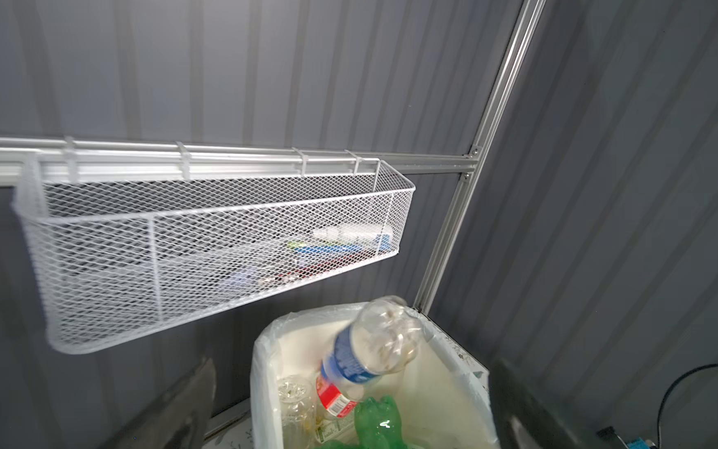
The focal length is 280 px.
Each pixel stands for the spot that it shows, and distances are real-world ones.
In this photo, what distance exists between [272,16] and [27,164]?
0.824 ft

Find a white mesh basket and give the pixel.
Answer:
(211, 243)

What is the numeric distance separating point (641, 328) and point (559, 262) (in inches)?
6.49

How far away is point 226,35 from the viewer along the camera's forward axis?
10.89 inches

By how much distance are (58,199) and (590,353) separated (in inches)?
35.28

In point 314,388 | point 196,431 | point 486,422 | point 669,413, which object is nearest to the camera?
point 196,431

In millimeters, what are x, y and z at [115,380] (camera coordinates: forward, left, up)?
(366, 328, -196)

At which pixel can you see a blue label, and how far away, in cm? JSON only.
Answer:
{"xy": [351, 359], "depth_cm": 36.3}

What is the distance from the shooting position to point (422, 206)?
691mm

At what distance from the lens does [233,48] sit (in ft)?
0.936

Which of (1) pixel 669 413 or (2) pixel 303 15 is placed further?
(1) pixel 669 413

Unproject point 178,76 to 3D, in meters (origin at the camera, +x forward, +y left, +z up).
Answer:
(0.266, 0.181, 0.139)

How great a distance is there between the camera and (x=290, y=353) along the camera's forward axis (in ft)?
1.161

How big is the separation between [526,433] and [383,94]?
44.8cm

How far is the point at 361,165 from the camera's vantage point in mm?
451

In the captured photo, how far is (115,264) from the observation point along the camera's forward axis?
0.629 feet

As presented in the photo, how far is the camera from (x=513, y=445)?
84 mm

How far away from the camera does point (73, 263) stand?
0.177 m

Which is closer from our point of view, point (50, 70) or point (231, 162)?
point (50, 70)
